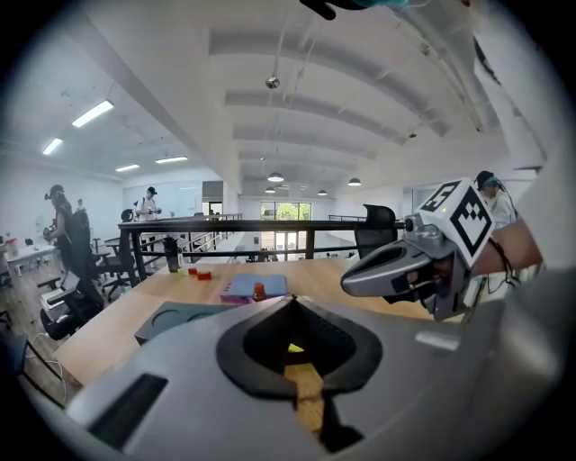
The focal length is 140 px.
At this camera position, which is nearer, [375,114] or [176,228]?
[176,228]

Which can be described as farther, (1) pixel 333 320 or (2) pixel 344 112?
(2) pixel 344 112

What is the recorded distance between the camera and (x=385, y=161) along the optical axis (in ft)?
13.909

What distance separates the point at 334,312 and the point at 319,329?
0.014 m

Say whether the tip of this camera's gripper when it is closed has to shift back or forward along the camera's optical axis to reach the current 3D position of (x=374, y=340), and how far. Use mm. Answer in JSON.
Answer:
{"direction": "back", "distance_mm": 69}

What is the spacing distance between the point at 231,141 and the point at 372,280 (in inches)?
190.41

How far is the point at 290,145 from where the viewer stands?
422.1 cm

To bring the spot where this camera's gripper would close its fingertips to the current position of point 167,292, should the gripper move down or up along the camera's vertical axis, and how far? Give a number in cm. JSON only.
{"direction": "down", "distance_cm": 21.1}

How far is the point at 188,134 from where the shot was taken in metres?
1.403

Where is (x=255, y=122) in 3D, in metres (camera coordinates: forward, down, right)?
(3.197, -2.992, -0.943)

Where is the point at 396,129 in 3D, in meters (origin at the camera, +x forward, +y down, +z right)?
(2.839, -2.964, 3.196)

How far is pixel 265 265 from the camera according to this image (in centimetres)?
80.8

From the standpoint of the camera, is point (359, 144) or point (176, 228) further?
point (359, 144)

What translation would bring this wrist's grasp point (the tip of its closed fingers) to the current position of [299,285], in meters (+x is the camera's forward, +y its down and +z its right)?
(0.465, 0.200, 0.039)

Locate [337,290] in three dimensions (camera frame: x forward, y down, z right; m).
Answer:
(0.527, 0.260, 0.208)

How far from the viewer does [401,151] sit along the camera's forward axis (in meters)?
3.613

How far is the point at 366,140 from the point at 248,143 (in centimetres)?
394.6

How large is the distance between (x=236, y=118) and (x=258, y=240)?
4884 mm

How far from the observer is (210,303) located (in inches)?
16.17

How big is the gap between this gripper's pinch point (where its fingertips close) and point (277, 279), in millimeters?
467

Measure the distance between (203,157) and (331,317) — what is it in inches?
120.96

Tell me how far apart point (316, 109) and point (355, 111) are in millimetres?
1030

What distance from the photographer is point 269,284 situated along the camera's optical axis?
50.0 centimetres

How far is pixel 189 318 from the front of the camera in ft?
0.824

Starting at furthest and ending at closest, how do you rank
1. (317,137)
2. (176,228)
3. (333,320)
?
(317,137) → (176,228) → (333,320)

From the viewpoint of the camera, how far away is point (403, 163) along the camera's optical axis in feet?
12.115

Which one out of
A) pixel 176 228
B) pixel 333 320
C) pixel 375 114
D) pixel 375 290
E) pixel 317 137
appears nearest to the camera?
pixel 333 320
